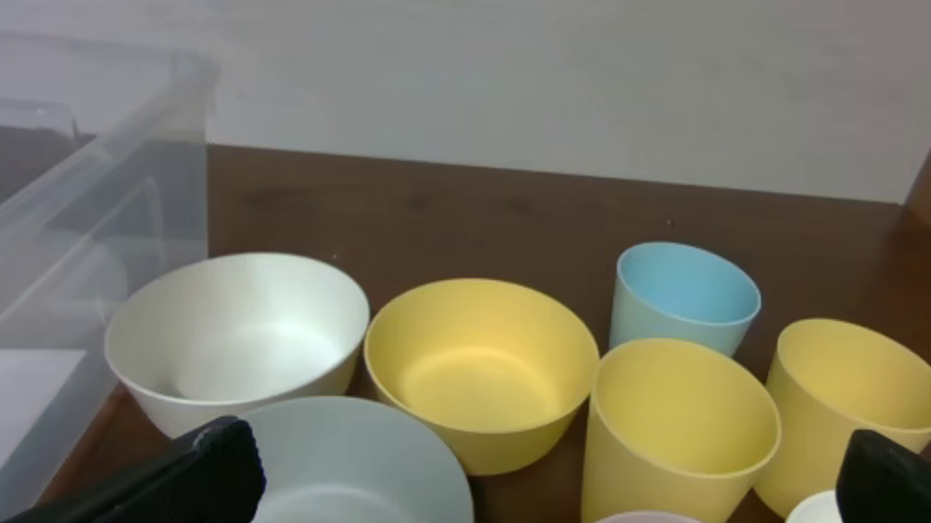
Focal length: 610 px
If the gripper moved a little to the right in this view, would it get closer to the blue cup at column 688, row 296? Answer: yes
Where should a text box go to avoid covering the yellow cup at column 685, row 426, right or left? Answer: left
